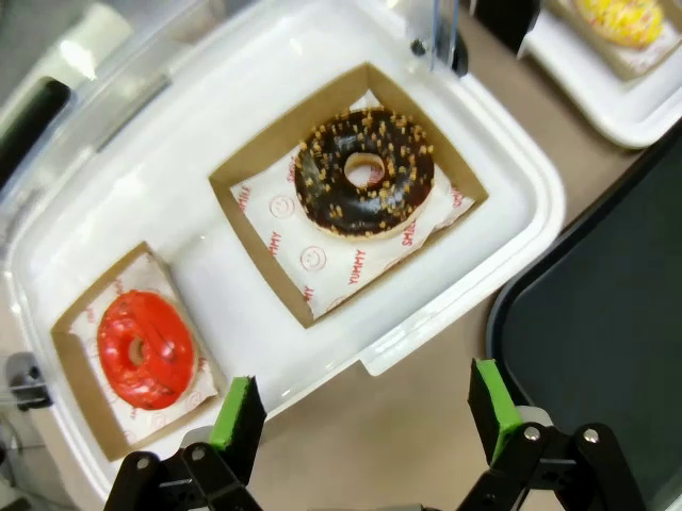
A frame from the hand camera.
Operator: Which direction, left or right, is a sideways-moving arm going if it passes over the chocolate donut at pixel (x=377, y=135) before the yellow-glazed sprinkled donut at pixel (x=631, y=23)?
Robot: right
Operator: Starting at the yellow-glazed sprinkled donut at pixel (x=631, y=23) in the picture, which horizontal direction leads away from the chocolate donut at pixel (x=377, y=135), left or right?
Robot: right
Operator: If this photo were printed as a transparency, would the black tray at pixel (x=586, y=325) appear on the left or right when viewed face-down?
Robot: left
